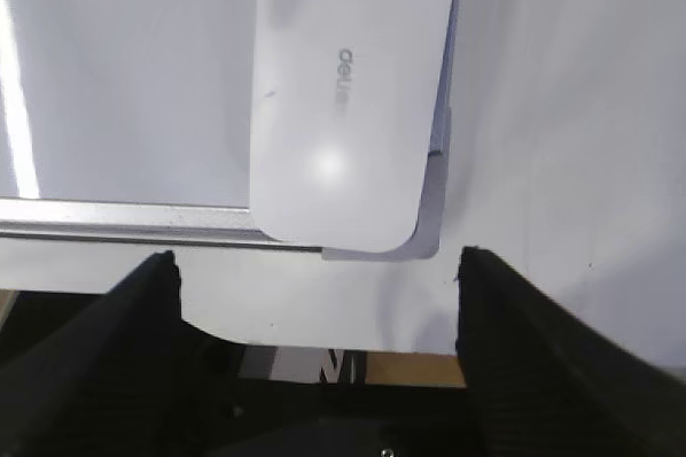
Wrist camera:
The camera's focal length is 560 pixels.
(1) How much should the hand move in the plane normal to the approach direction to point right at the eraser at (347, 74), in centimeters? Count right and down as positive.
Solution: (1.2, -2.6)
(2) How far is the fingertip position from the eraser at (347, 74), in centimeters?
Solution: 8.3
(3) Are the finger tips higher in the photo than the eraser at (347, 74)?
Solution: no
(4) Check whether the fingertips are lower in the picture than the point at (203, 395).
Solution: no
